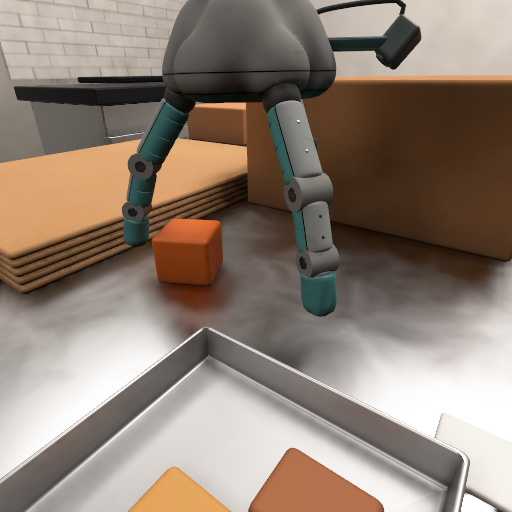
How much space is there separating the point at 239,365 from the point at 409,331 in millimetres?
128

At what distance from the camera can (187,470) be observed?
0.165m

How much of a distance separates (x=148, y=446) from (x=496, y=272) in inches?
12.86

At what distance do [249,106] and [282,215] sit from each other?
0.143 metres

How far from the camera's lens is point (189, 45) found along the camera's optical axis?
0.676ft

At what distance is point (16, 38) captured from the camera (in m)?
1.822

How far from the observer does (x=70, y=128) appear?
1787 millimetres

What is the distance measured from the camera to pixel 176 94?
25.6cm

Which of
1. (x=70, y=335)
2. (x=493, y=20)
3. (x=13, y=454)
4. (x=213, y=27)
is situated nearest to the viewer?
(x=13, y=454)

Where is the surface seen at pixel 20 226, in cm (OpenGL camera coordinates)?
(-22.4, 2.8, -33.6)

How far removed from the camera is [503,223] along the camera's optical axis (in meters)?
0.333

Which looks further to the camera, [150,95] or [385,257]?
[150,95]

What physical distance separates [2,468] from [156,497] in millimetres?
87

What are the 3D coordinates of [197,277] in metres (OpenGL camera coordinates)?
(-0.051, -0.019, -0.307)

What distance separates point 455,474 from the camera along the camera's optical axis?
15.0cm

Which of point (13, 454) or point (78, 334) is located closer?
point (13, 454)

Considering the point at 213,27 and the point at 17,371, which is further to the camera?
the point at 17,371

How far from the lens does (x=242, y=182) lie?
0.508 m

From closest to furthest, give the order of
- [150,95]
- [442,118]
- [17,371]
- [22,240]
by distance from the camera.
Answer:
1. [17,371]
2. [22,240]
3. [442,118]
4. [150,95]

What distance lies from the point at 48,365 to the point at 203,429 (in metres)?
0.118

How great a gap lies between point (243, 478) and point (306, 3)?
0.270 meters

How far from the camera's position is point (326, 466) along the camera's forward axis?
166 millimetres

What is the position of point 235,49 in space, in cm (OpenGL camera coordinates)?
(-1.2, 11.7, -20.1)
